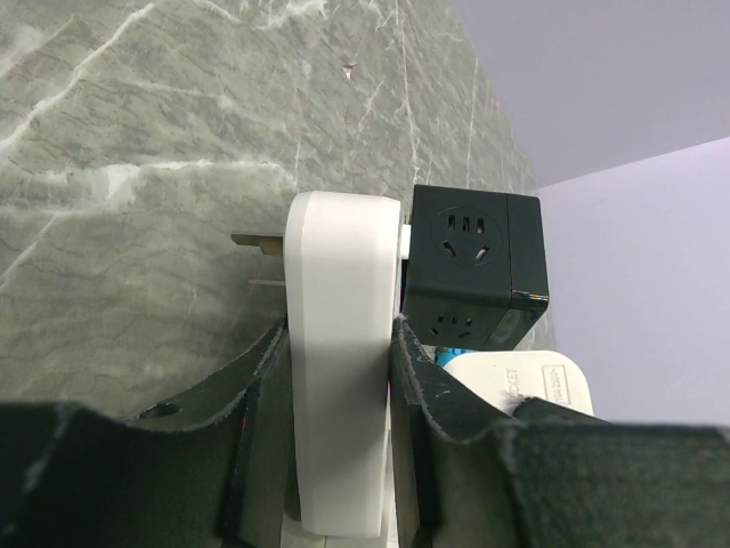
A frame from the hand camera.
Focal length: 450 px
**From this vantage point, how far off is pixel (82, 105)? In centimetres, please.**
From where the picture was taken, pixel (82, 105) is about 13.6 cm away.

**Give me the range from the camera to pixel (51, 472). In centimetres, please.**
The z-distance from the camera to pixel (51, 472) is 3.2 cm.

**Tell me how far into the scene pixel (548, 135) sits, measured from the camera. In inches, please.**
The z-distance from the camera to pixel (548, 135) is 29.3 in.

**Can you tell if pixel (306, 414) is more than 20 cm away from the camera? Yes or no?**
no

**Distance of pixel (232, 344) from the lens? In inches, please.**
Pixel (232, 344) is at a depth of 6.7 in.

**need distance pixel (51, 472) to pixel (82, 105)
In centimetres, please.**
The segment joining pixel (51, 472) and pixel (82, 105) has a length of 14.0 cm.

